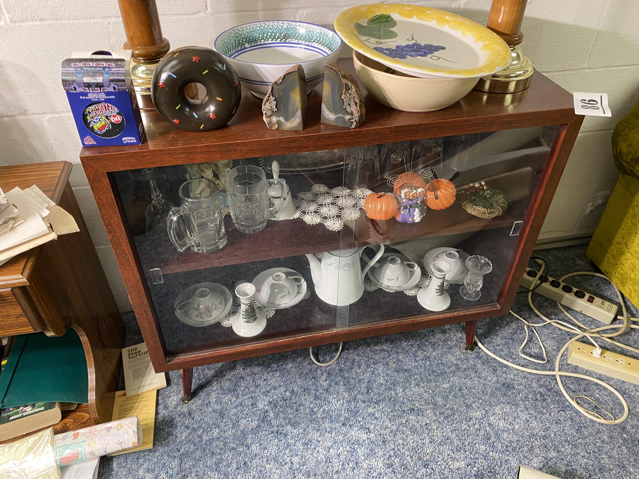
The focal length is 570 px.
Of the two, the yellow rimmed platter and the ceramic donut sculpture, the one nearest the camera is the ceramic donut sculpture.
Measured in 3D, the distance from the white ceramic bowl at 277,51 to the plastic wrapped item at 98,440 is 97 centimeters.
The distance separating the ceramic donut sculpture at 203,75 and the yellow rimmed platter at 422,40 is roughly 47 centimeters.
